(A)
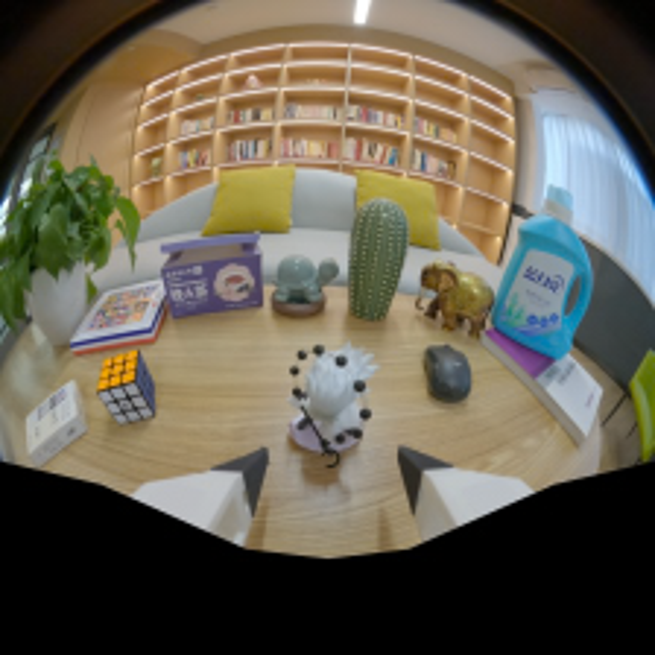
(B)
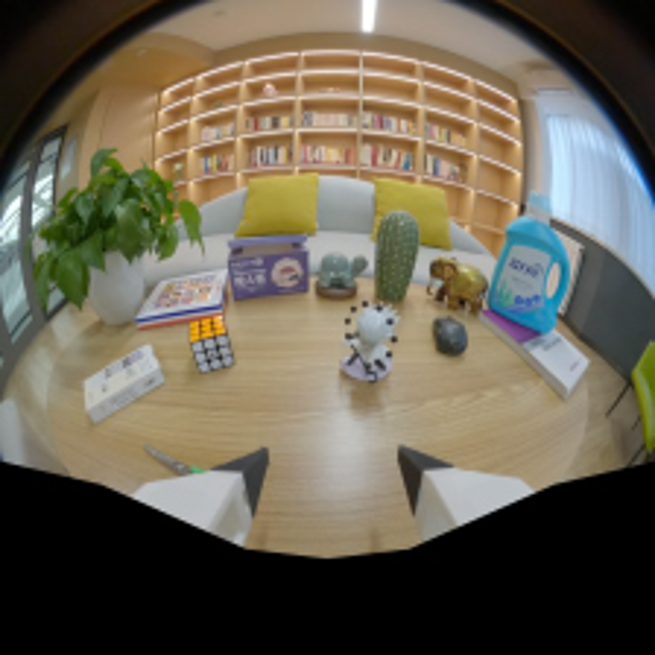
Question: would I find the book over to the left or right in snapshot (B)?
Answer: left

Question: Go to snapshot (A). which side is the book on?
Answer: right

